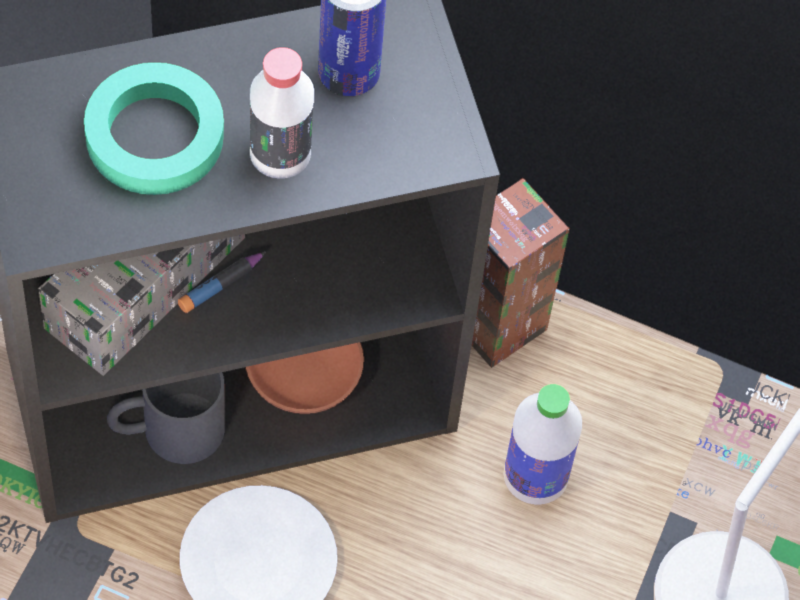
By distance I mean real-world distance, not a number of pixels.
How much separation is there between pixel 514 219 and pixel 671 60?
440 mm

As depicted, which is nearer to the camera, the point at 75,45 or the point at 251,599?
the point at 251,599

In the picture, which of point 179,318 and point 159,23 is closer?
point 179,318

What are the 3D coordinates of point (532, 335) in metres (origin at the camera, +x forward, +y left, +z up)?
(2.674, -0.135, -0.036)

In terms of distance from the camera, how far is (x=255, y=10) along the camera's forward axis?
3.14 meters

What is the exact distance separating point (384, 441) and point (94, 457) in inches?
11.25

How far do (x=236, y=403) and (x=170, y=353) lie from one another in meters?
0.26

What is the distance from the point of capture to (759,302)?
3.20m

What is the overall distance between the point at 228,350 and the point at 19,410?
0.33 metres

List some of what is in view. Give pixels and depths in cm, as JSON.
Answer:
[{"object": "plate", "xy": [258, 548], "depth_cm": 255.5}, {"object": "bottle", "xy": [542, 446], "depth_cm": 249.2}]

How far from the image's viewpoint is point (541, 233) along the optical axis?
2.51 meters

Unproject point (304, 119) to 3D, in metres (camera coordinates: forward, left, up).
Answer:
(2.124, 0.077, 0.146)

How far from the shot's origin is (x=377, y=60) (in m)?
2.20

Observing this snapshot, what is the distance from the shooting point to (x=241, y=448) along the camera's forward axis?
259.7 cm

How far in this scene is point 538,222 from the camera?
251.3cm

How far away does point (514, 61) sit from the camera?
299.5cm

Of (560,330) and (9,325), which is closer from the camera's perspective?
(9,325)

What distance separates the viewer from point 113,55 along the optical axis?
7.345 feet
